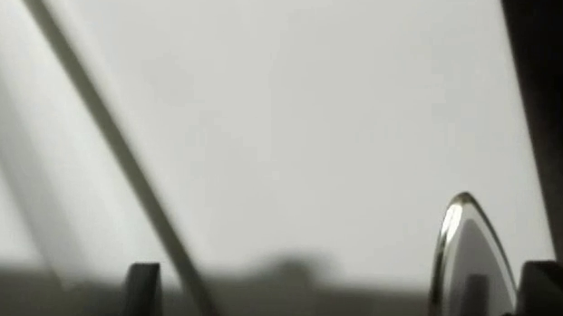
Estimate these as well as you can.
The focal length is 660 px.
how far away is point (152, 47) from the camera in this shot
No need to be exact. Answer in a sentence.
The depth at point (152, 47) is 13cm.
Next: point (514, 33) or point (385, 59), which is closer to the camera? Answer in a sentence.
Comparing point (514, 33) with point (385, 59), the nearer to the camera is point (385, 59).
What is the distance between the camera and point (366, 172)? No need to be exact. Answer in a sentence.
The range from the camera to point (366, 172) is 16cm.
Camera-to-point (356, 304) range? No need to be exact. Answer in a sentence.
The estimated depth of point (356, 304) from the camera is 16cm.
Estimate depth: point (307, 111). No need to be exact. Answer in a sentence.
Point (307, 111) sits 16cm from the camera.
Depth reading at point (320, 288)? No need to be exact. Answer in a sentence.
From the viewpoint of this photo, point (320, 288) is 16cm away.
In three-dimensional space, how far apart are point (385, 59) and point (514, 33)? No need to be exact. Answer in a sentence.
The 3D distance between point (385, 59) and point (514, 33) comes to 92cm.
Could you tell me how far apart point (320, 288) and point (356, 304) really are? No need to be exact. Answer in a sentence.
From point (320, 288) to point (356, 304) it is 1cm.
